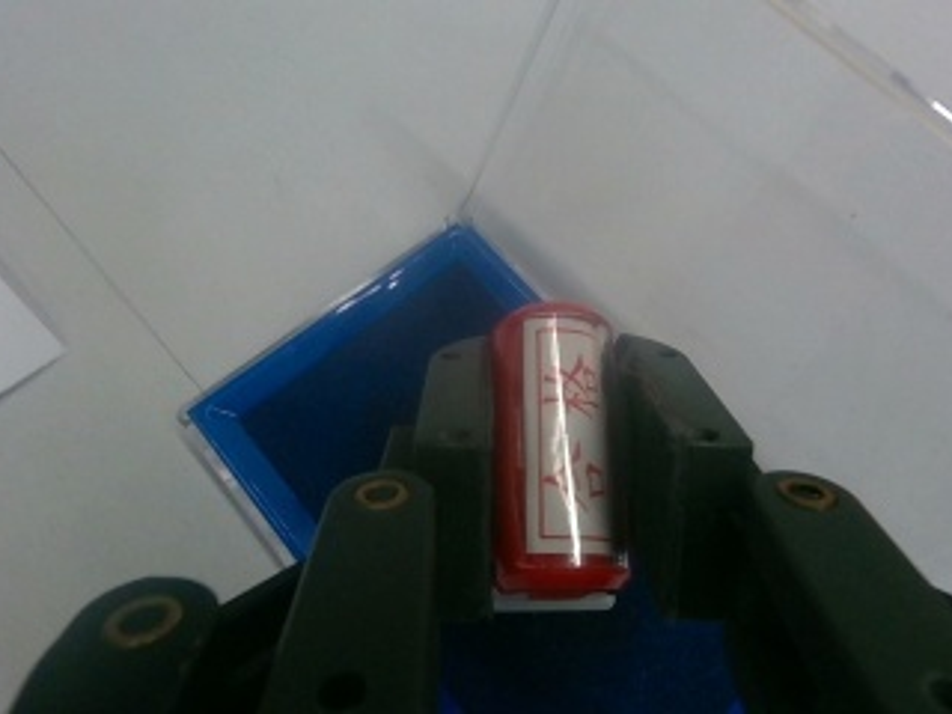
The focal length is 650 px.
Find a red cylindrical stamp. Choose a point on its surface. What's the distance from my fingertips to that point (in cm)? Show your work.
Where the fingertips would meet: pixel (546, 393), depth ≈ 11.2 cm
Red cylindrical stamp: pixel (560, 548), depth ≈ 8.3 cm
Forward = object depth − fingertip depth = 8.3 − 11.2 = -2.9 cm
Right of the fingertips ≈ 0.0 cm
Down from the fingertips ≈ 1.8 cm
Straight-line distance = √(forward² + right² + down²) = √((-2.9)² + 0.0² + 1.8²) = 3.4 cm
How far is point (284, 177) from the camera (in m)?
0.191
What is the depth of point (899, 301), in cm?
19.1
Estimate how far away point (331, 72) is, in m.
0.207
